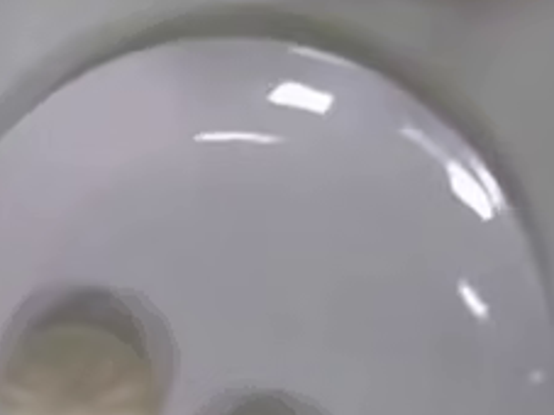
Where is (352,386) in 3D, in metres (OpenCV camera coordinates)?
(0.037, 0.092, 0.418)

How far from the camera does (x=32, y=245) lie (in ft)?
1.230

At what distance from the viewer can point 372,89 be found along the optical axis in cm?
41.1

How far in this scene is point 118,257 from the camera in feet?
1.284

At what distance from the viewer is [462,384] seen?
0.429 m

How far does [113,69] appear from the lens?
1.233 ft

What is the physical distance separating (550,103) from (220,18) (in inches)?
6.99

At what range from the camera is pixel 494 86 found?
0.449m

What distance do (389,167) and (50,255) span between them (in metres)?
0.174

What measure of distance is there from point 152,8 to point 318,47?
87 mm

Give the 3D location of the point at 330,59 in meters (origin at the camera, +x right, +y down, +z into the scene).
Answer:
(0.023, -0.070, 0.404)

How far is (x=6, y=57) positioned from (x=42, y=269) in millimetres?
109

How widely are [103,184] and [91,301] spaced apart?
58mm

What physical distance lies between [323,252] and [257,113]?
0.078 metres

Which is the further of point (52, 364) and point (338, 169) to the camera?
point (338, 169)

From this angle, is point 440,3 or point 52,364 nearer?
point 52,364

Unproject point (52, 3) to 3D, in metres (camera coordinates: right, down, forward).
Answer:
(-0.114, -0.103, 0.398)

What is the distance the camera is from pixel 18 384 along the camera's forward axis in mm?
339

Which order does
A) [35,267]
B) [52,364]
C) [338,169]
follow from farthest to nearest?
[338,169], [35,267], [52,364]

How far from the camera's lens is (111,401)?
1.126 feet

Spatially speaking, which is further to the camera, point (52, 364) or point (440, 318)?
point (440, 318)

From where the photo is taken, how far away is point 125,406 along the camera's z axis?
1.139 ft

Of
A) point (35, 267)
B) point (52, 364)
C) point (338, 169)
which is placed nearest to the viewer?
point (52, 364)
